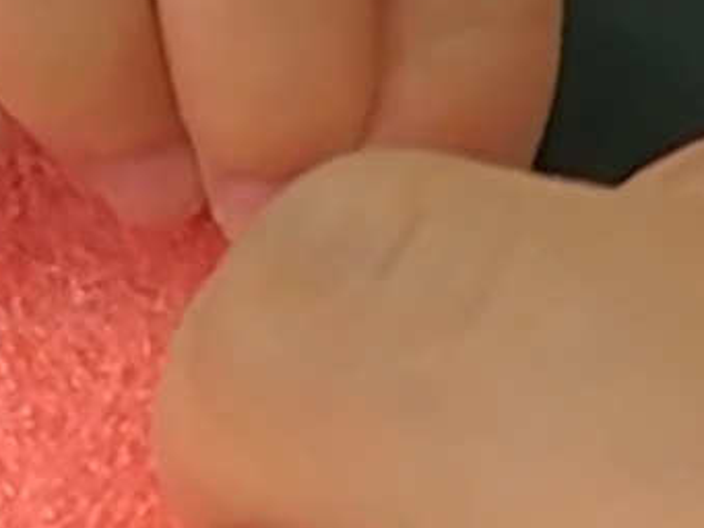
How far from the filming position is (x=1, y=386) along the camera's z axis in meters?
0.108

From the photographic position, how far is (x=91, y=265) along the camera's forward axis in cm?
11.5

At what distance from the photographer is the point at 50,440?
105 millimetres

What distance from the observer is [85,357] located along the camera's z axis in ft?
0.358

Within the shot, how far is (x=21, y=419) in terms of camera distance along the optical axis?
10.6cm
